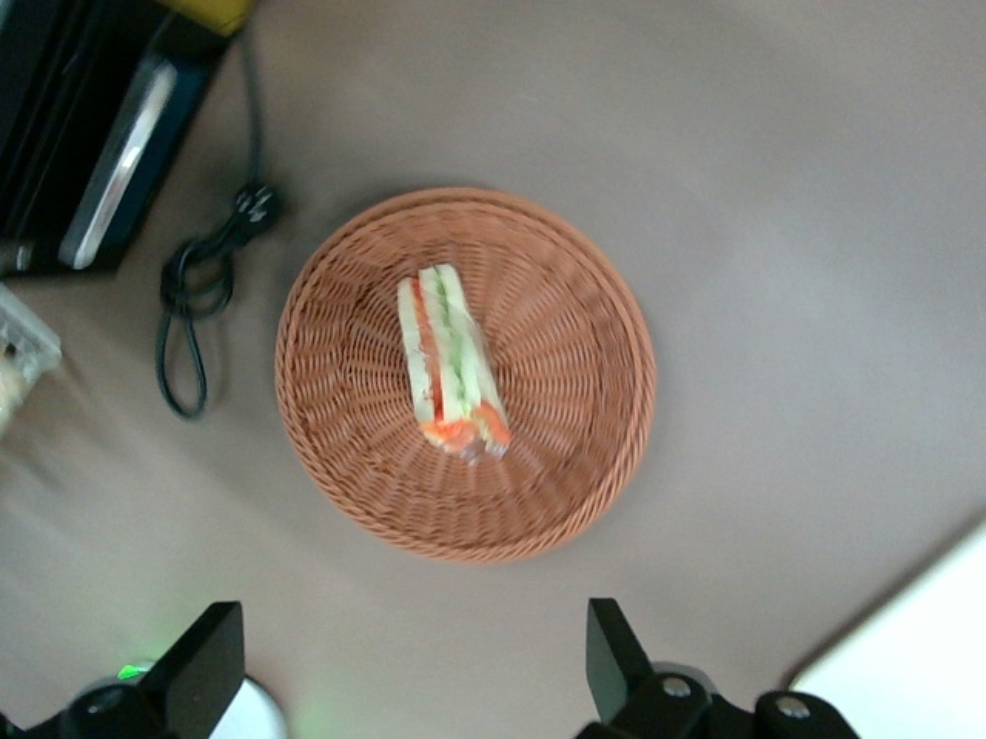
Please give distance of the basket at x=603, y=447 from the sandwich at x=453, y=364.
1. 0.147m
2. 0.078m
1

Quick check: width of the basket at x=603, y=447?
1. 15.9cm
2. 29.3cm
2

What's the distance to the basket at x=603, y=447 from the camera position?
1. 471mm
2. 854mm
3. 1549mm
1

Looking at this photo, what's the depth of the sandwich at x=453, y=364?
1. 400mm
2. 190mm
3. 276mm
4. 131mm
1

